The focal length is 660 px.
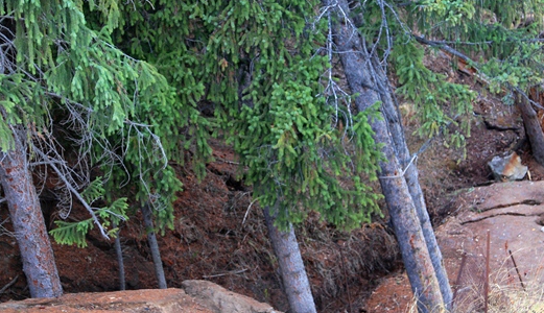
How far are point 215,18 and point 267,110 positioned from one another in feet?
4.00

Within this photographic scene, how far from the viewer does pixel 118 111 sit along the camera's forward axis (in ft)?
20.1

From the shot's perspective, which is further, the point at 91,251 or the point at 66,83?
the point at 91,251

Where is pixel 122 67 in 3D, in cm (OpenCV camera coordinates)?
(-145, -86, 636)

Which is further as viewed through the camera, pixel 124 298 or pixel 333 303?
pixel 333 303

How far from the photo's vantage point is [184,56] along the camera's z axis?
769 centimetres

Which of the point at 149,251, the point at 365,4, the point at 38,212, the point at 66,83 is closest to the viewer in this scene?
the point at 66,83

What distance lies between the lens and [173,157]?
26.2 ft

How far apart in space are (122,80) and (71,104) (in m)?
1.24

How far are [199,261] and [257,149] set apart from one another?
390 centimetres

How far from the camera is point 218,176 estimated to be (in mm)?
11969

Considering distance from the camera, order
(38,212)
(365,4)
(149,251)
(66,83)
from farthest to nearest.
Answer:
(149,251), (365,4), (38,212), (66,83)

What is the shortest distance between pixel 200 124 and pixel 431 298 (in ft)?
13.4

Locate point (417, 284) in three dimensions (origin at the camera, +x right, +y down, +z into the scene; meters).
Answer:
(2.00, 1.77, 9.04)

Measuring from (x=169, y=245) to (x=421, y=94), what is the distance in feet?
16.4

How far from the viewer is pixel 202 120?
7.76m

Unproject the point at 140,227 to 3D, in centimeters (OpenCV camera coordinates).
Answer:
(-199, 108, 987)

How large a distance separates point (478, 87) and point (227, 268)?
9838 mm

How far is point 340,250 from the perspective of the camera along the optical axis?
40.3ft

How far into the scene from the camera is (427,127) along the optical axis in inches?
326

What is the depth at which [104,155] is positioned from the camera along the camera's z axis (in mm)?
7861

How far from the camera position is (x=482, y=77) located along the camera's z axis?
9248 millimetres

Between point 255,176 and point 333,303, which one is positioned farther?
point 333,303
